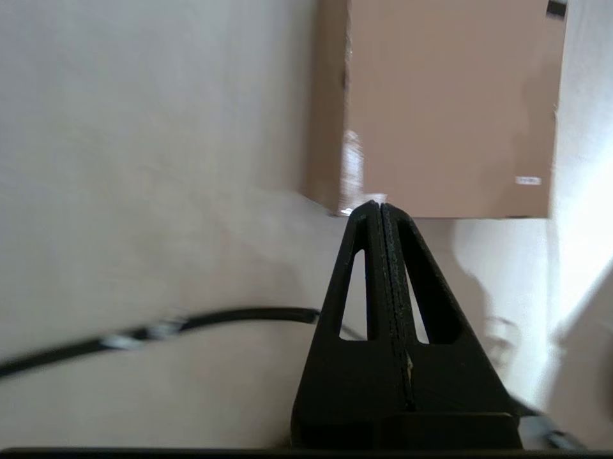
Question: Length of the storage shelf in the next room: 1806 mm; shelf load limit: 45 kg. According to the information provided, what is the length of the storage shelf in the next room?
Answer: The storage shelf in the next room is 1806 mm long.

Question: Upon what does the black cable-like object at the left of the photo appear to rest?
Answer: The black cable-like object rests on a pale, plain surface.

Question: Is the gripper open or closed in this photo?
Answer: It appears closed.

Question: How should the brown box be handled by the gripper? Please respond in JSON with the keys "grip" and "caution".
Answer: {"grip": "Hold it by an edge or by opposite sides with moderate force.", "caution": "Avoid squeezing hard enough to crush or dent the sides."}

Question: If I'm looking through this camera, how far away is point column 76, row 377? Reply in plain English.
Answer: Maybe 0.599 m.

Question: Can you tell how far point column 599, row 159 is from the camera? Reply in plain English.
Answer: I'd estimate 0.773 m.

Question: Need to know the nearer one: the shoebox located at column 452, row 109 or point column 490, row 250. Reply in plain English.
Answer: That's the shoebox located at column 452, row 109.

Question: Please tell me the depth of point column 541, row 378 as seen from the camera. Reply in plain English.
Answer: Roughly 0.876 m.

